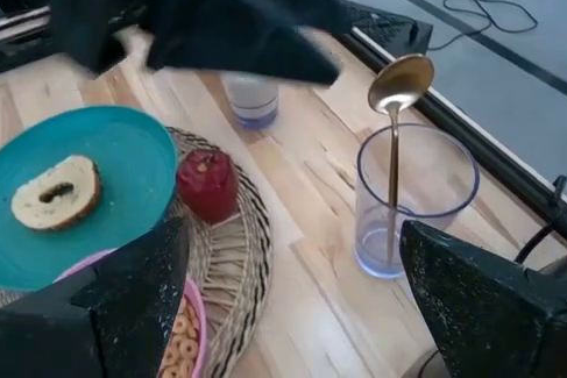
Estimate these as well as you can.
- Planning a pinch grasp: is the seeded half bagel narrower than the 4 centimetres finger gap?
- no
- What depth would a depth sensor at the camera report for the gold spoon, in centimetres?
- 27.1 centimetres
